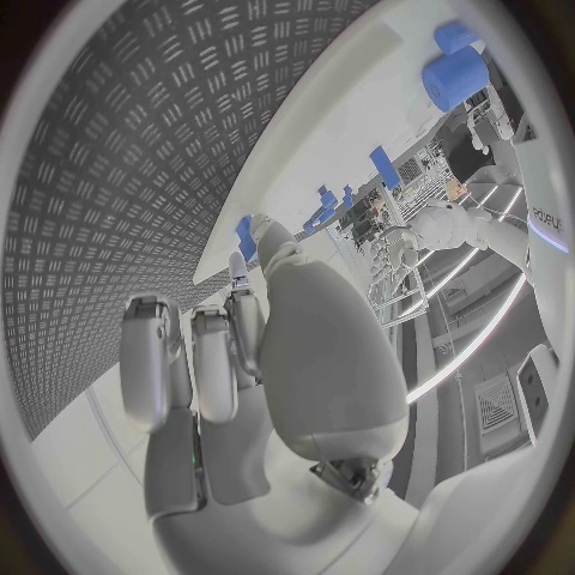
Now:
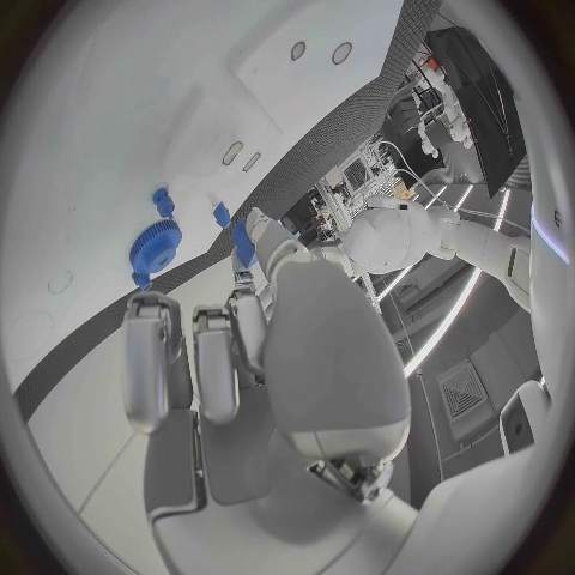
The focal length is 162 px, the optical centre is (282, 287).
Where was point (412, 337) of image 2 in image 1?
[455, 342]
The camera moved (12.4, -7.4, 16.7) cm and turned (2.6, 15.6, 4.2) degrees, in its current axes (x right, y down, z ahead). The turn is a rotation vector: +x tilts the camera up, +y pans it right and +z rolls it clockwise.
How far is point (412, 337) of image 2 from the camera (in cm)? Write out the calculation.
Match in image 1: (455, 342)
Lens distortion: too large to triangulate
Depth by eye ≈ 248.1 cm
